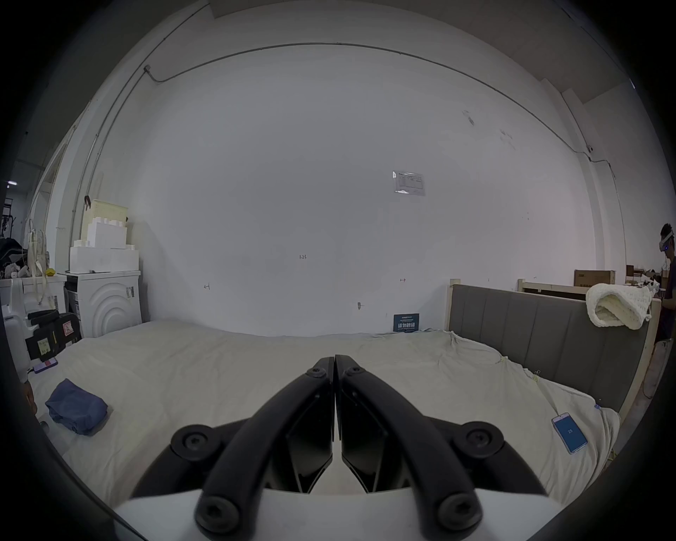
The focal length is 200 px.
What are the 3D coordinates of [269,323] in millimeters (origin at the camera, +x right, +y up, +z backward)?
(-415, -315, -1134)

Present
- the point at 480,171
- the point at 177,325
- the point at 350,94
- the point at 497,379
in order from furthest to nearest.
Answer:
the point at 480,171 > the point at 350,94 > the point at 177,325 > the point at 497,379

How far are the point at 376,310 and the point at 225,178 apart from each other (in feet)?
4.236

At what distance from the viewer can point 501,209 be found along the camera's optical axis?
1236mm

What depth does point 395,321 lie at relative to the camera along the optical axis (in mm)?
1192

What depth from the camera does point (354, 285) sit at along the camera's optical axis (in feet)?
3.849

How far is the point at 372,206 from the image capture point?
3.849 feet

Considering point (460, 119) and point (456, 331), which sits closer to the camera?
point (456, 331)

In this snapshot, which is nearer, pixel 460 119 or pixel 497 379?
pixel 497 379

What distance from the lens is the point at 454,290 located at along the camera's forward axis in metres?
1.103

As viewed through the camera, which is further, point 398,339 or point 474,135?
point 474,135

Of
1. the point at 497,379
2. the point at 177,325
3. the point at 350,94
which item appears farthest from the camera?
the point at 350,94

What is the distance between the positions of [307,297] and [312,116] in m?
1.239

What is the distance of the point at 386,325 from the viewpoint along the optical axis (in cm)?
118.8

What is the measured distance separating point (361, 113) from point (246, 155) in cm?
86.2

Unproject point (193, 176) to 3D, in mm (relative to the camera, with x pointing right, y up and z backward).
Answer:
(-1031, 672, -1071)

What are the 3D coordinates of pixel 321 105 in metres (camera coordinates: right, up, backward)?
(-0.120, 1.196, -1.126)

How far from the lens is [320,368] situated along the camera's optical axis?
0.301ft

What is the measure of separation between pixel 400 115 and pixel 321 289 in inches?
55.31

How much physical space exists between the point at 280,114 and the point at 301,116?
6.26 inches

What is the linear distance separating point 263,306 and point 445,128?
188.7 cm

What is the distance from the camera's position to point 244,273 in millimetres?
1123

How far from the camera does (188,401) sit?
0.389 meters
